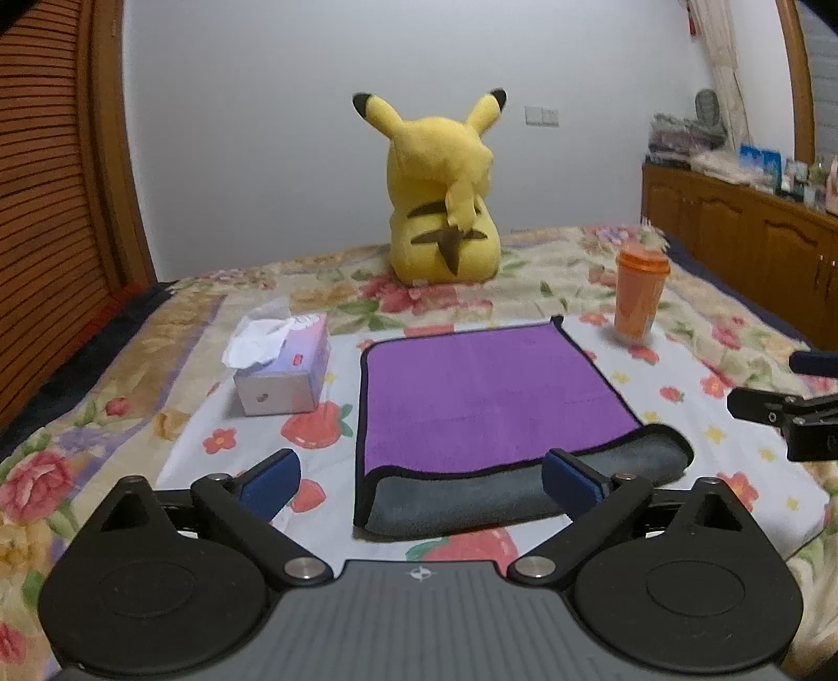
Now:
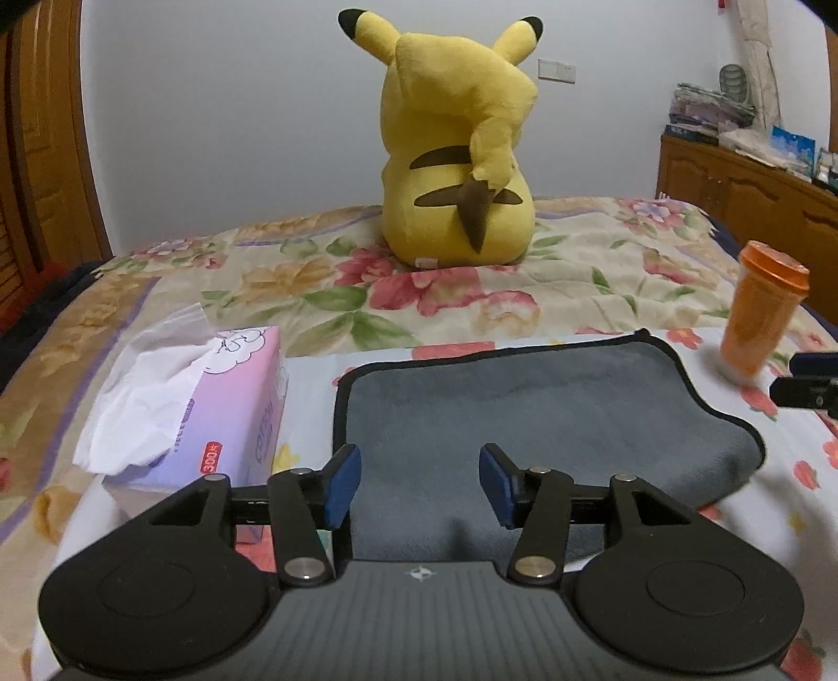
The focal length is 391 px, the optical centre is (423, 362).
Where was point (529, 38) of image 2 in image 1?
[494, 110]
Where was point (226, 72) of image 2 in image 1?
[258, 126]
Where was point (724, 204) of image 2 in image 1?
[696, 222]
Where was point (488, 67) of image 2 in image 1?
[454, 145]
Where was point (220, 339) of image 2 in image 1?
[294, 317]
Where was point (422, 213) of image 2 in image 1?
[416, 249]
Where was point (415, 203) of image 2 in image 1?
[411, 242]
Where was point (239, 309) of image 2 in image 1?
hidden
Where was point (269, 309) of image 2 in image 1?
hidden
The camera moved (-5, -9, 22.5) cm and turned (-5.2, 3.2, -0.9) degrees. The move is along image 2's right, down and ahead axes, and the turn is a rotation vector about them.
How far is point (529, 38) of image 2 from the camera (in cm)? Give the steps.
Match in image 1: (494, 110)
Lens distortion: too large to triangulate
Depth by eye ≈ 47.5 cm
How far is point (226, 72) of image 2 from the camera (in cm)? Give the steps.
Match in image 1: (258, 126)
Lens distortion: too large to triangulate
Depth by eye ≈ 99.2 cm
